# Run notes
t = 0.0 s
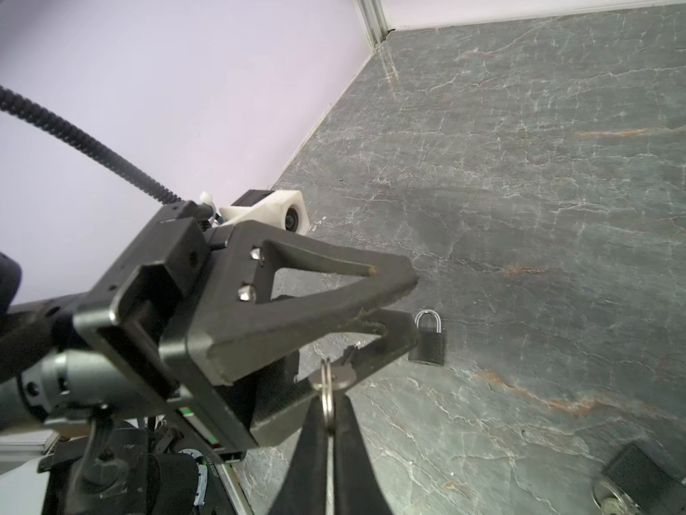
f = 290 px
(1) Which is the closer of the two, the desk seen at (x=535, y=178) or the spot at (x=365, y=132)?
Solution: The desk seen at (x=535, y=178)
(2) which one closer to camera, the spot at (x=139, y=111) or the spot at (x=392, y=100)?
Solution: The spot at (x=139, y=111)
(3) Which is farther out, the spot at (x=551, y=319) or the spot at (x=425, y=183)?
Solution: The spot at (x=425, y=183)
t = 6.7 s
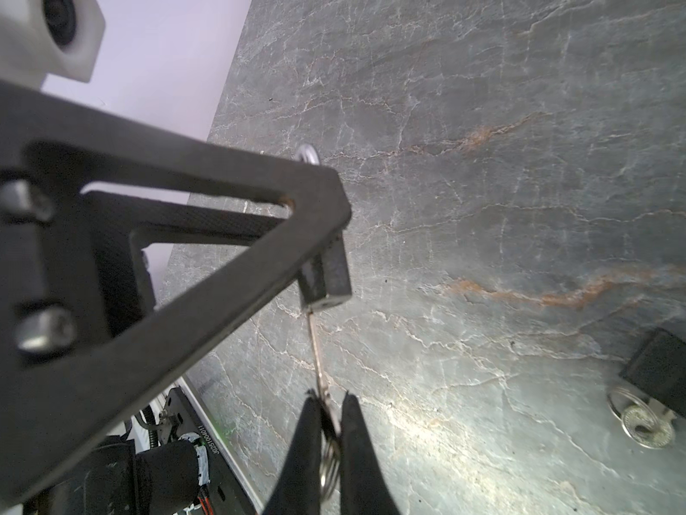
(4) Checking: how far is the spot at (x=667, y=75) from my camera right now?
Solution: 15.9 cm
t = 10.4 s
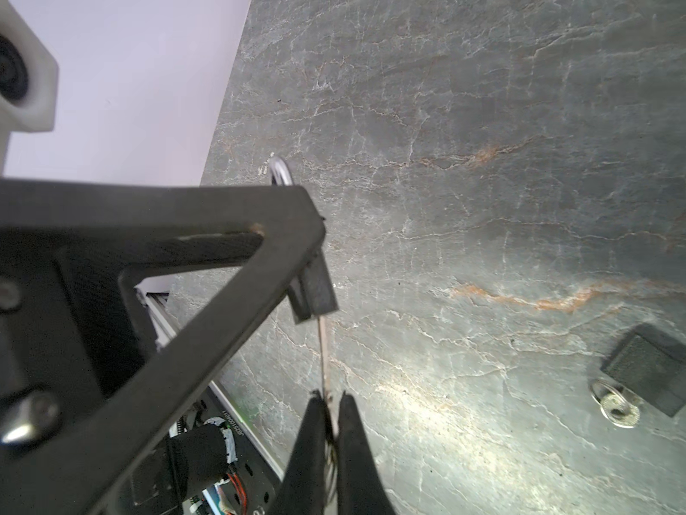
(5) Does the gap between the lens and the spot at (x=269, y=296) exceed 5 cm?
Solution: Yes
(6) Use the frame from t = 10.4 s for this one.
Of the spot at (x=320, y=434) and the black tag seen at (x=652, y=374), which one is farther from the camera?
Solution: The black tag seen at (x=652, y=374)
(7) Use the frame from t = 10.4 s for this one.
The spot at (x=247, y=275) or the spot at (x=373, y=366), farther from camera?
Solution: The spot at (x=373, y=366)
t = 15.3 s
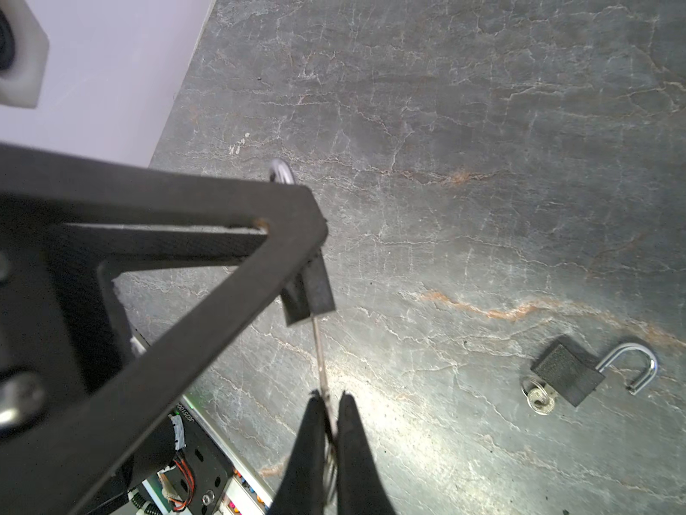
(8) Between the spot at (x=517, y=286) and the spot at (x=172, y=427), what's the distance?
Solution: 38.5 cm
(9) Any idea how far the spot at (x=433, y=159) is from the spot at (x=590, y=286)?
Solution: 15.0 cm
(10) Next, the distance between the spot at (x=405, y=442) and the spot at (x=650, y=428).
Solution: 16.5 cm
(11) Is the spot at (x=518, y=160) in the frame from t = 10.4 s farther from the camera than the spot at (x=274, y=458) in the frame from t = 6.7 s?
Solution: No
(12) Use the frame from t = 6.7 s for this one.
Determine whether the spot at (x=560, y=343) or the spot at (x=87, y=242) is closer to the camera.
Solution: The spot at (x=87, y=242)
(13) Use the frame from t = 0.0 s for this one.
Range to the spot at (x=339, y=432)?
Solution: 7.6 cm
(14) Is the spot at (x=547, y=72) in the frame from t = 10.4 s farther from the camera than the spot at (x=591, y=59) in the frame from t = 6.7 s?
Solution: Yes
